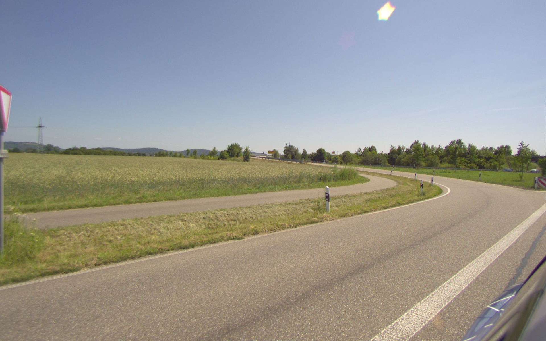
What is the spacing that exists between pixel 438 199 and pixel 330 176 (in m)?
9.86

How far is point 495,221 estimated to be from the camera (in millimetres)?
8166

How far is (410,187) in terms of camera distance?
23589 millimetres

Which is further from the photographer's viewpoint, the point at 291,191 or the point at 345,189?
the point at 345,189

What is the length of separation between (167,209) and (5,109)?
5355 mm

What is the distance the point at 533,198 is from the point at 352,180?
12.8 meters

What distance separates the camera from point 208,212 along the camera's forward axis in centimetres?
905

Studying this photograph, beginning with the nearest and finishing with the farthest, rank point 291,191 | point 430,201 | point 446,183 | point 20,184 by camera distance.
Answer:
point 20,184 → point 430,201 → point 291,191 → point 446,183

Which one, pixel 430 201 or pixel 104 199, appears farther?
pixel 430 201

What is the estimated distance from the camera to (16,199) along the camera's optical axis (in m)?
9.90

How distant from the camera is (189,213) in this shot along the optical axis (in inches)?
348

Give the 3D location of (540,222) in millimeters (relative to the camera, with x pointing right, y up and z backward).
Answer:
(7613, -1497, -7938)

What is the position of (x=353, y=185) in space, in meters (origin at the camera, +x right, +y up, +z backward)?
(6.66, -1.39, -22.24)

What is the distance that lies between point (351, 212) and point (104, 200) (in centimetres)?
897

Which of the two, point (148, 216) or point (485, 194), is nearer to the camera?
point (148, 216)

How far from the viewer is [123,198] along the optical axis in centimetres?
1132

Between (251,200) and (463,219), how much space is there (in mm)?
7604

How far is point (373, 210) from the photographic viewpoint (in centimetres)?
1034

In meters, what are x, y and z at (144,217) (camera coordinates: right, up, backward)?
(-3.58, -1.38, -8.13)

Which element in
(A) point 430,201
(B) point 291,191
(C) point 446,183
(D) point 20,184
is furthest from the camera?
(C) point 446,183

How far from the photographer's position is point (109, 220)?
25.1 ft

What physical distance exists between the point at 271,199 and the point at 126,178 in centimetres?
750

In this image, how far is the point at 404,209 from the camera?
1067cm
